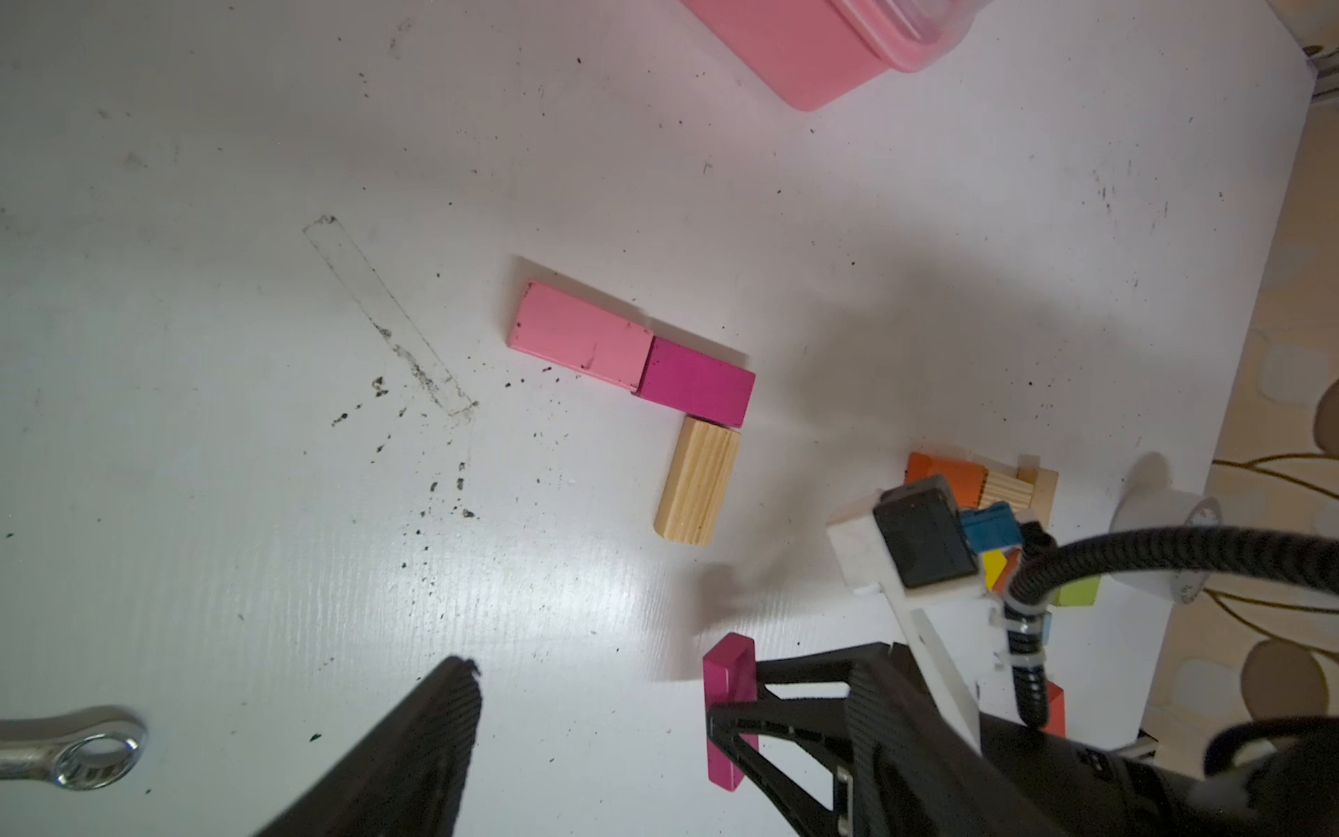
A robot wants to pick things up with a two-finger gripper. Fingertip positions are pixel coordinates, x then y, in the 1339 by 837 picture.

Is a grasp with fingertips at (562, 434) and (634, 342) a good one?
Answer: No

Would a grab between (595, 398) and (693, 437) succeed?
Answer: No

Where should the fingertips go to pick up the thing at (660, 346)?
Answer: [[626, 417], [658, 311]]

